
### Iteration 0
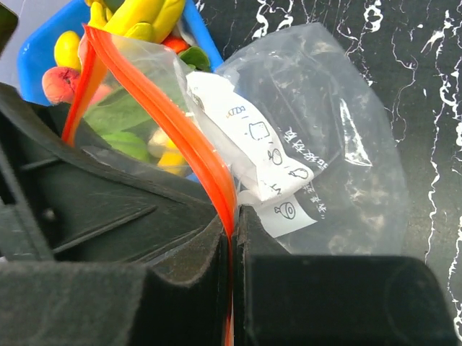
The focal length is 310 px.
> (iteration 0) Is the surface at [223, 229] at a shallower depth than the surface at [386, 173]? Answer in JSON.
{"answer": true}

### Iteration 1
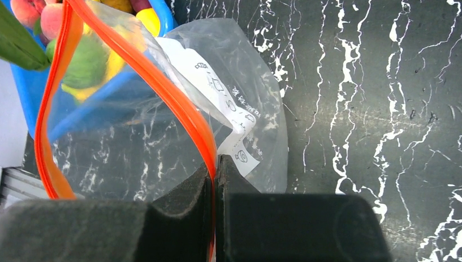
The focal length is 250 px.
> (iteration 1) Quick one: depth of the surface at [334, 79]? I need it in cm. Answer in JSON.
{"answer_cm": 35.3}
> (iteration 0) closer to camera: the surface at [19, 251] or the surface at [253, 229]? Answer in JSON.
{"answer": "surface at [253, 229]"}

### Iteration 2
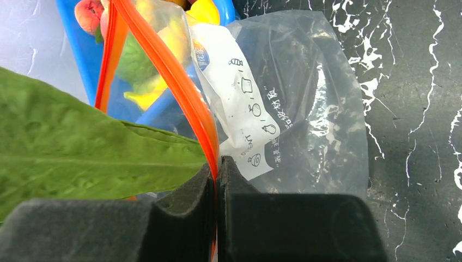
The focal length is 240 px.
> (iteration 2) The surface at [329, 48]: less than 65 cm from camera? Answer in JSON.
{"answer": true}
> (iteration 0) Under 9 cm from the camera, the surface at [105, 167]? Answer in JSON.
{"answer": false}
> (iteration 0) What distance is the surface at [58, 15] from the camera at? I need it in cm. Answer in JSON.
{"answer_cm": 51.6}
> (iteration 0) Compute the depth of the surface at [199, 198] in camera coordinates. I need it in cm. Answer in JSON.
{"answer_cm": 17.3}
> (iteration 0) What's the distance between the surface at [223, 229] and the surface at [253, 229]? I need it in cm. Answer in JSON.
{"answer_cm": 1.2}
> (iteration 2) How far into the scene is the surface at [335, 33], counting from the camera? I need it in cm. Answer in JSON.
{"answer_cm": 30.3}
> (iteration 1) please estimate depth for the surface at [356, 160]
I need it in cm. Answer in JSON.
{"answer_cm": 33.4}
